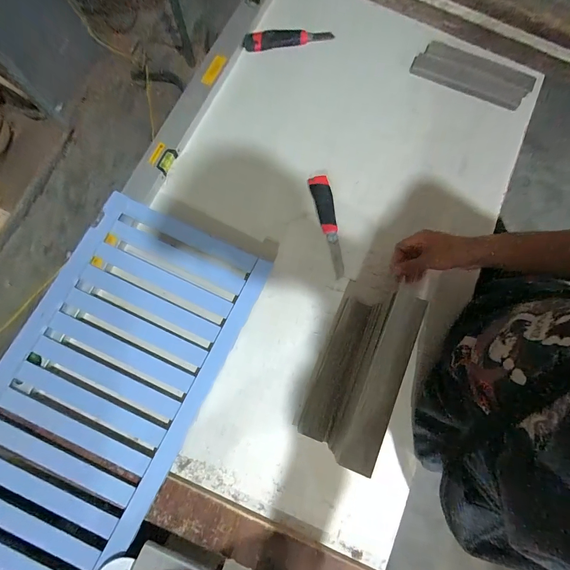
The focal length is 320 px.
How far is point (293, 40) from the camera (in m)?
0.696
